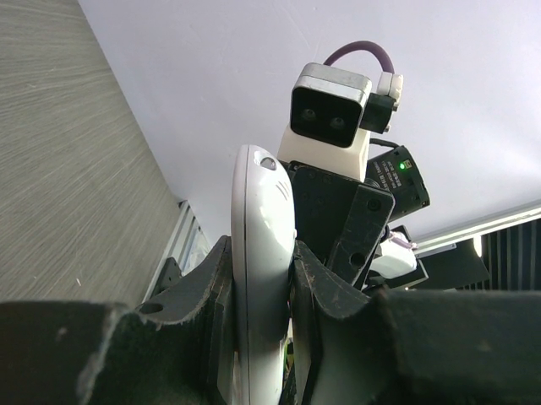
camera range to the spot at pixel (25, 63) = 36.7cm
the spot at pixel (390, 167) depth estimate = 26.9cm
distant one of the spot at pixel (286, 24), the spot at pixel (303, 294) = The spot at pixel (286, 24)
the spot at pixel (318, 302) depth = 7.4cm
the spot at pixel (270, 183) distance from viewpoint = 10.0cm
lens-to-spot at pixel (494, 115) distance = 70.4cm
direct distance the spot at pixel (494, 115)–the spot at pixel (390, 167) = 60.2cm
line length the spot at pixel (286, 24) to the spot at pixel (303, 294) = 62.1cm
